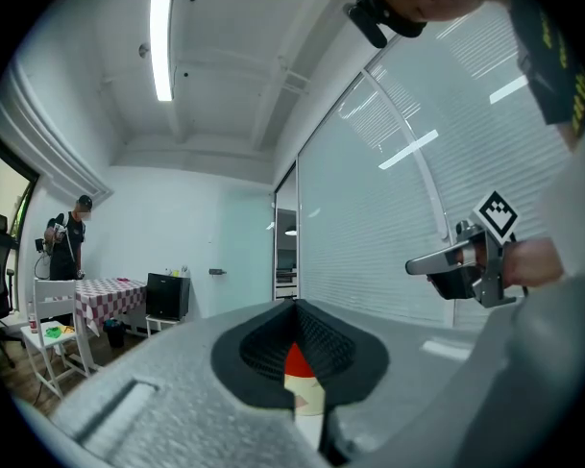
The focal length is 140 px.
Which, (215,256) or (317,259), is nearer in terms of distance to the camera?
(317,259)

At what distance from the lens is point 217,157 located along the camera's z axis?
2255 mm

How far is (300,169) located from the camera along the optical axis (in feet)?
4.949

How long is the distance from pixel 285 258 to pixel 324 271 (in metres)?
1.275

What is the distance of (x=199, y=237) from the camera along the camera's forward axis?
1856 mm

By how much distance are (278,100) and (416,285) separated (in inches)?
113.69

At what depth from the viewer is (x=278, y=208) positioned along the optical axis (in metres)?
2.433

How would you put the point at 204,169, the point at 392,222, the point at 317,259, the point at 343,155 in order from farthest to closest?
the point at 204,169, the point at 317,259, the point at 343,155, the point at 392,222

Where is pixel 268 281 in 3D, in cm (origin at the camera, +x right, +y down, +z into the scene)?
(-36.1, 70.9, 211.1)

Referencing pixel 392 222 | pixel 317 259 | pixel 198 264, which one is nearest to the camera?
pixel 392 222

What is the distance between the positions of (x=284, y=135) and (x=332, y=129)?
159.3 cm

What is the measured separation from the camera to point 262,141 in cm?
260.8

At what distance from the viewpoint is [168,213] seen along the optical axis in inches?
68.18

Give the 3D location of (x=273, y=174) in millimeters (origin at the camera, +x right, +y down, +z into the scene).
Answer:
(-364, -1124, 2598)

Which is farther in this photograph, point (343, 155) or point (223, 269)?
point (223, 269)

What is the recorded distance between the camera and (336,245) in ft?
2.918

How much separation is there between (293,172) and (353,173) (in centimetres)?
127.6

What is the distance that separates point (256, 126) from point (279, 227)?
188.9cm

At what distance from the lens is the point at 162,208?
170.9 cm

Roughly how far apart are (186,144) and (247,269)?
251.7cm

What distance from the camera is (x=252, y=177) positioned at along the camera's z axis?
7.950 feet

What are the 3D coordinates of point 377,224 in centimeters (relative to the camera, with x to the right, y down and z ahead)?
(40.3, -4.5, 63.3)

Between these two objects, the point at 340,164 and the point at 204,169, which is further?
the point at 204,169
